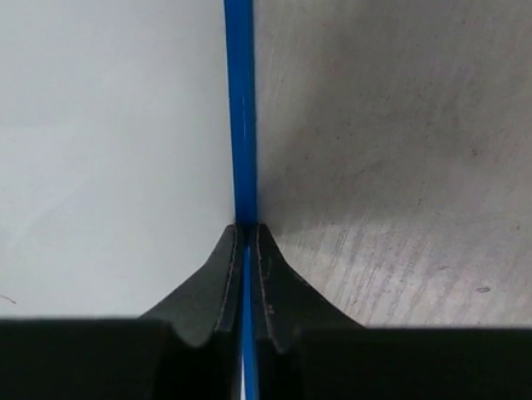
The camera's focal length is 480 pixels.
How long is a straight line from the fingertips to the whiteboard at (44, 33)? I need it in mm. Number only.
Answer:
91
